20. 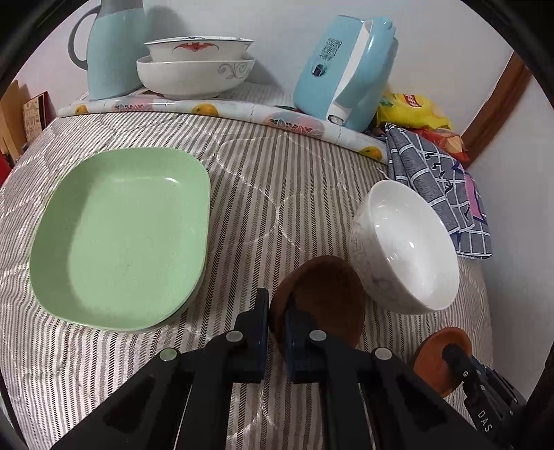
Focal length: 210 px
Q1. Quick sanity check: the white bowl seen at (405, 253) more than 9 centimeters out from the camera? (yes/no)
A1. Yes.

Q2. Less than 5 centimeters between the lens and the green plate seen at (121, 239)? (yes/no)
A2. No.

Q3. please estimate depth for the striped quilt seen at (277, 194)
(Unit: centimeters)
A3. 20.7 centimeters.

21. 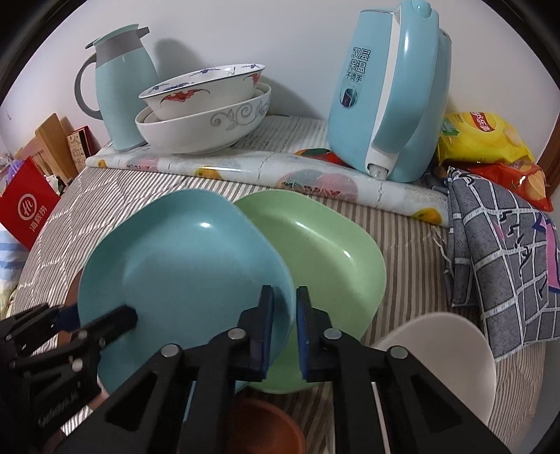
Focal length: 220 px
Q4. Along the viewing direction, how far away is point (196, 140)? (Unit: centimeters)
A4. 21.1 centimeters.

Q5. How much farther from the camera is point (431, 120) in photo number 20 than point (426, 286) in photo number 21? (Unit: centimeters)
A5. 11.0 centimeters.

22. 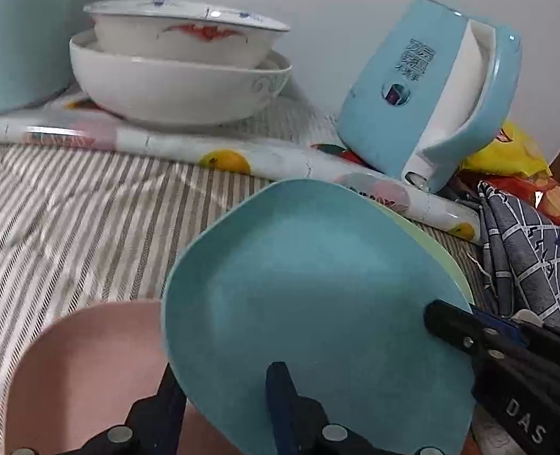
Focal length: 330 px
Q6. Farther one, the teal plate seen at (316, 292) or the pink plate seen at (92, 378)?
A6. The teal plate.

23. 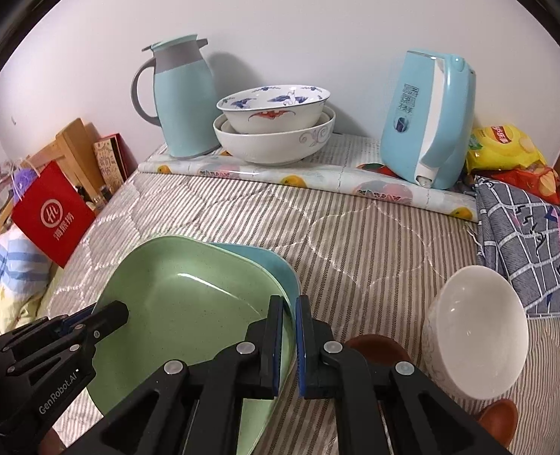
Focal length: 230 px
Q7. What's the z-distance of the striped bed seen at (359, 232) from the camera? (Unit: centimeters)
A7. 26.7 centimeters.

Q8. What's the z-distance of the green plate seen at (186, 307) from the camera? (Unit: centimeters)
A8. 14.9 centimeters.

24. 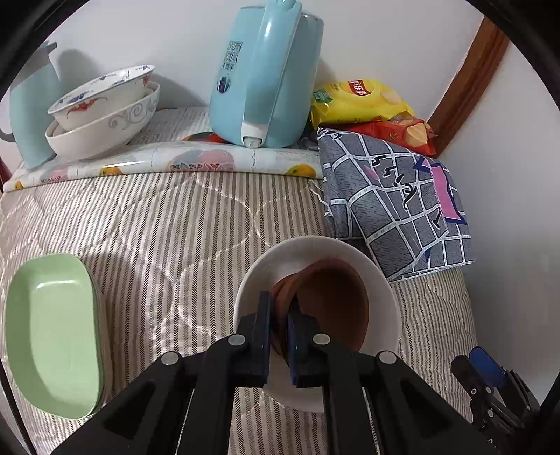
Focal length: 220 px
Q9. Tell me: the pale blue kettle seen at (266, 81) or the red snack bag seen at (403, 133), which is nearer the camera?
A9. The pale blue kettle.

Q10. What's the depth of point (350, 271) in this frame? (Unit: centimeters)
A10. 12.3 centimeters.

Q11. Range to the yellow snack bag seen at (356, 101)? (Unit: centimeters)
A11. 26.6 centimeters.

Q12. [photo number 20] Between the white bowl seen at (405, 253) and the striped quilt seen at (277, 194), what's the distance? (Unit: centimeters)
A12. 14.4 centimeters.

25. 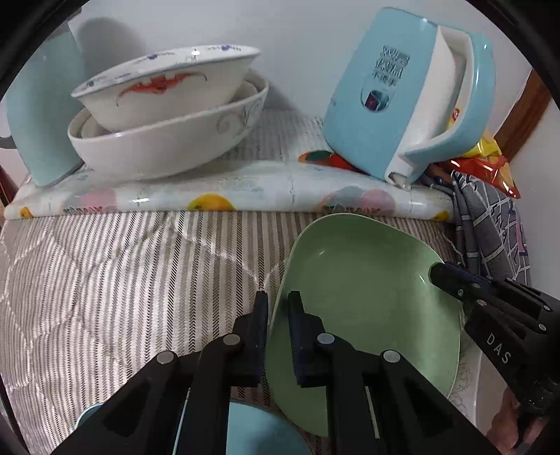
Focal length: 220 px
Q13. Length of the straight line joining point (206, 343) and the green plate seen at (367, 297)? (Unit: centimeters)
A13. 12.1 centimeters.

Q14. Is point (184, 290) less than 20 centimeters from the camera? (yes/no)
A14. Yes.

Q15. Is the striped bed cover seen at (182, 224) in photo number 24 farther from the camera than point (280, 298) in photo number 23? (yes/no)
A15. Yes.

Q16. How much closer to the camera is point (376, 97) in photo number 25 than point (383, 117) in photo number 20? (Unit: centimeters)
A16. 15.4 centimeters.

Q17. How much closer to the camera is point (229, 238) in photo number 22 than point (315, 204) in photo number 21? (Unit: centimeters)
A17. 4.1 centimeters.

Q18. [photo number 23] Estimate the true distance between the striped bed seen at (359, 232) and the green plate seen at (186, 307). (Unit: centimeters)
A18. 20.8 centimeters.

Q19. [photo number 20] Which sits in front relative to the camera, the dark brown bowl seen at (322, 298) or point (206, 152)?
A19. The dark brown bowl seen at (322, 298).

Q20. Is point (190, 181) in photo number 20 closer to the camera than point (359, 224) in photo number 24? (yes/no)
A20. Yes.

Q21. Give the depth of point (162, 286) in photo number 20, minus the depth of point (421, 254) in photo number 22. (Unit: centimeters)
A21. -4.8 centimeters.

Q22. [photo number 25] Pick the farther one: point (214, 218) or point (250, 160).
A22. Point (250, 160).

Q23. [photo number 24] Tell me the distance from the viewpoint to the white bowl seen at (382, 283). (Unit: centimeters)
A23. 15.3 centimeters.

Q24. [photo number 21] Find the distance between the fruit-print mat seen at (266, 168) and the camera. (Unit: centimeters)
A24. 21.3 centimeters.

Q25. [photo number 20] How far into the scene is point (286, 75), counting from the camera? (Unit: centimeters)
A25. 34.4 centimeters.

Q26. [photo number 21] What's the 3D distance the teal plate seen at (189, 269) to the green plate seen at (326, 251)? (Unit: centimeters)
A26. 11.2 centimeters.

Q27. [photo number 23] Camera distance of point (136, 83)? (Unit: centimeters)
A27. 29.4 centimeters.

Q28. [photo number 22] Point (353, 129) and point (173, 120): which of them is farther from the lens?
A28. Point (353, 129).

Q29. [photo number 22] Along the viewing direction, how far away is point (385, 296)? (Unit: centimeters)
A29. 16.8 centimeters.

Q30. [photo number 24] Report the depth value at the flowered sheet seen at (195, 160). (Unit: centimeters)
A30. 22.1 centimeters.

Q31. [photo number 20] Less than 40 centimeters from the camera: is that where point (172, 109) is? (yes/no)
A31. Yes.

